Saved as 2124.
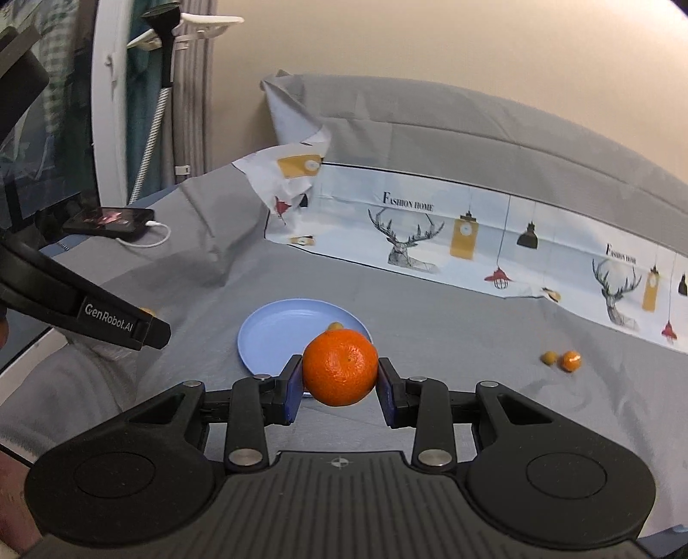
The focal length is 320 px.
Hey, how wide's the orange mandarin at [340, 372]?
33 mm

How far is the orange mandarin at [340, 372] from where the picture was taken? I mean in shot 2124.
123 mm

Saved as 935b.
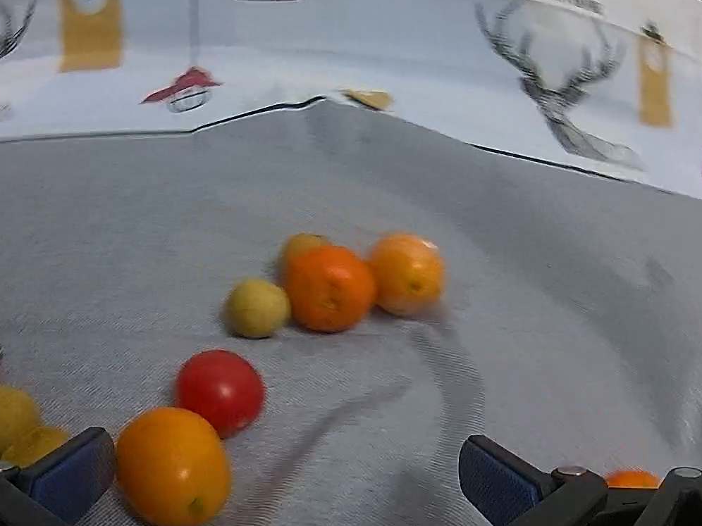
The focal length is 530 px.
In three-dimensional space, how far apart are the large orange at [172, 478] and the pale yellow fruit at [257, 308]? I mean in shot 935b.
87 mm

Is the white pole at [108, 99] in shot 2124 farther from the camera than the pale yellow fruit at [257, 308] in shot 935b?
Yes

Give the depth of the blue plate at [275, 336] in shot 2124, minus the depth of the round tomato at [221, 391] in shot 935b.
304 mm

